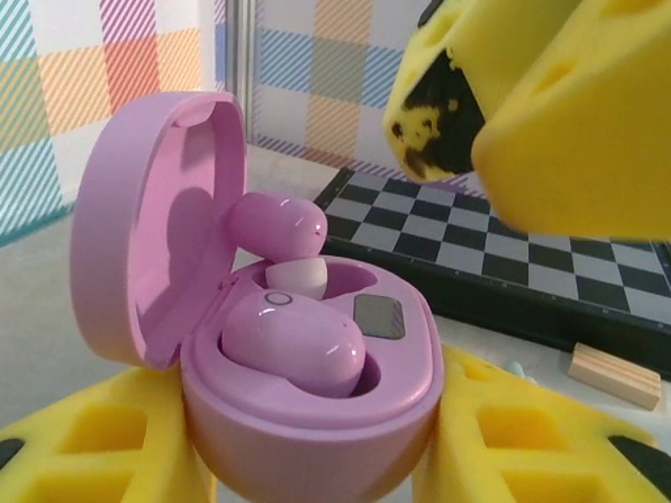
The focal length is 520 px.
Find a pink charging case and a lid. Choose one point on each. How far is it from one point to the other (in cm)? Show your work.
Pink charging case: pixel (154, 286), depth ≈ 8.2 cm
Lid: pixel (152, 248), depth ≈ 8.2 cm
Gap in the image plane ≈ 0.6 cm
Depth gap = 8.2 - 8.2 = 0.0 cm
Total distance = √(gap in the image plane² + depth gap²) = √(0.6² + 0.0²) = 0.6 cm
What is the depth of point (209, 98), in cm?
8.1
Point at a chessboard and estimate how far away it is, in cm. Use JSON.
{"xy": [623, 299], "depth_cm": 42.7}
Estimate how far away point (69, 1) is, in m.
0.54
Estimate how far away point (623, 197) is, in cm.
6.1
